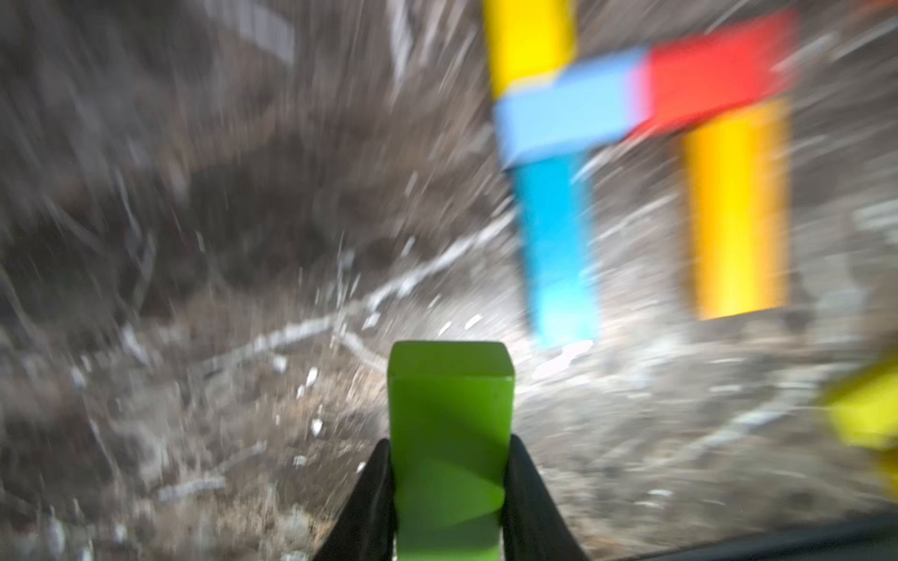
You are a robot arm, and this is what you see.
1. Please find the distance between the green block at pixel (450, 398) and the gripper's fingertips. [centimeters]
3.4 centimeters.
